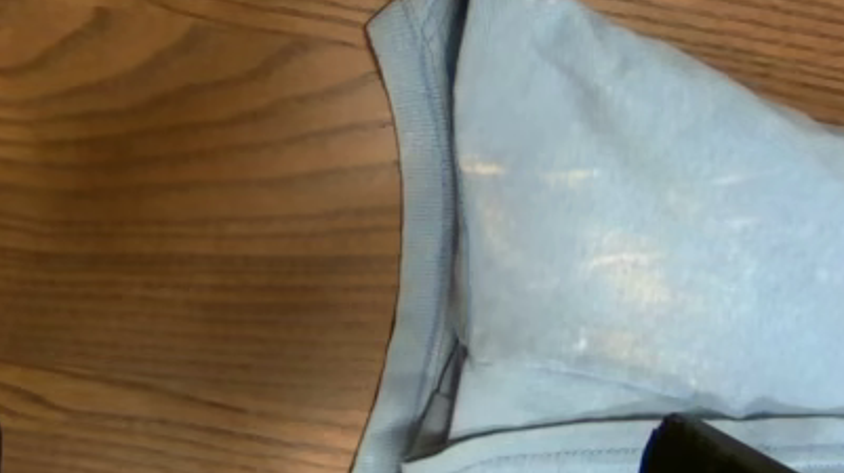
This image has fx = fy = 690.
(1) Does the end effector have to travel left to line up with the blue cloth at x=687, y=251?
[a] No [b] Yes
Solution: a
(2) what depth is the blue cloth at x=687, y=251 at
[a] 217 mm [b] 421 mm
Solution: a
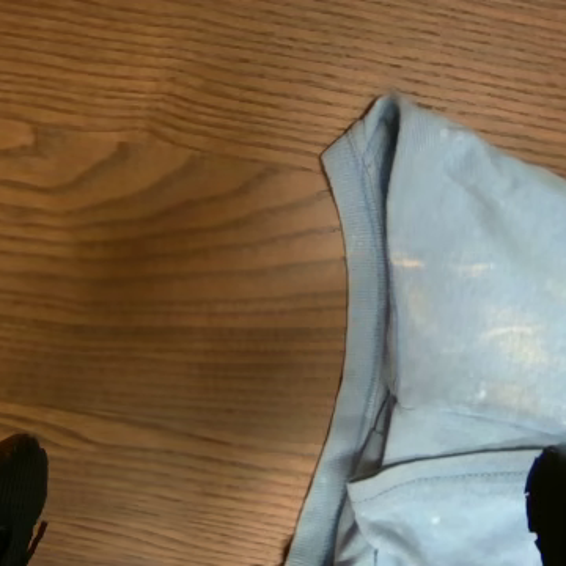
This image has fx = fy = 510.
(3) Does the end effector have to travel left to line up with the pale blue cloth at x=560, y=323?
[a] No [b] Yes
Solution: a
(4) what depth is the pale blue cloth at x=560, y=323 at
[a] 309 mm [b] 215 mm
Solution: b
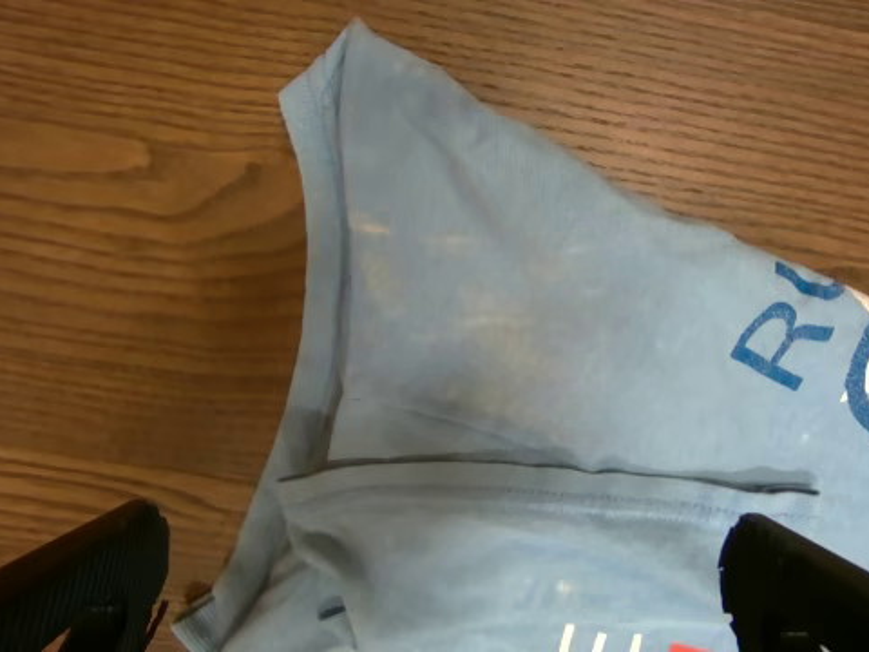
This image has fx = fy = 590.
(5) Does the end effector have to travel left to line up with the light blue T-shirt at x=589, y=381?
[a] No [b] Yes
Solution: a
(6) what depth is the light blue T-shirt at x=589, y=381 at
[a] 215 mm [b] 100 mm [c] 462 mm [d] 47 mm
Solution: a
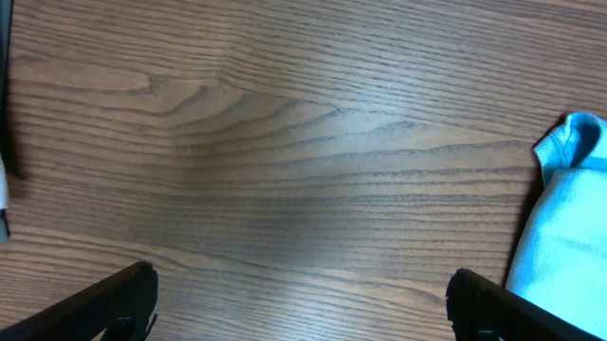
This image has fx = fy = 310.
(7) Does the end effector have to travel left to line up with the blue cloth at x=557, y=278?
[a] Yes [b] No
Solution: b
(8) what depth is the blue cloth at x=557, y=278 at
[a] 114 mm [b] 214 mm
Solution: b
